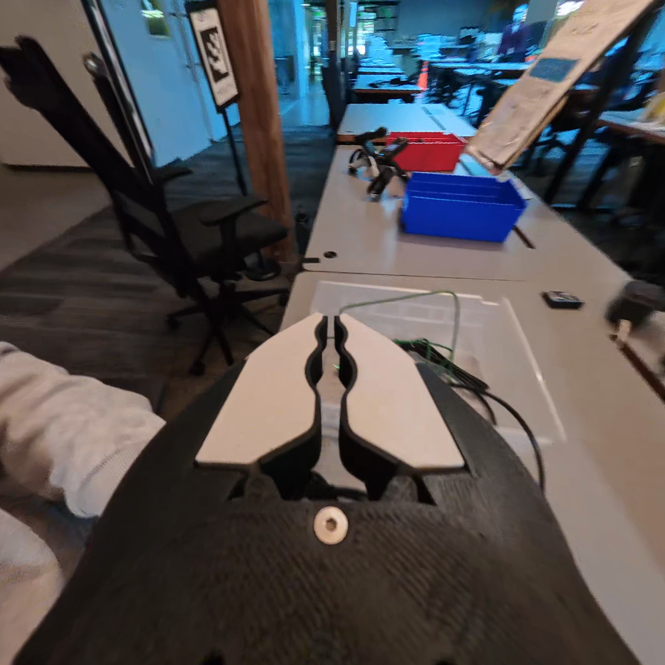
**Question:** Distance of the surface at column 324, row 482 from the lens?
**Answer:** approximately 328 mm

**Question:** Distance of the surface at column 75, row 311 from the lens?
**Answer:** approximately 1657 mm

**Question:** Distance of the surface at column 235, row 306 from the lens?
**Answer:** approximately 1389 mm

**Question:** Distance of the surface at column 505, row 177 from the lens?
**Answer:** approximately 1093 mm

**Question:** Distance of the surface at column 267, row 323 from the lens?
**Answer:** approximately 1571 mm

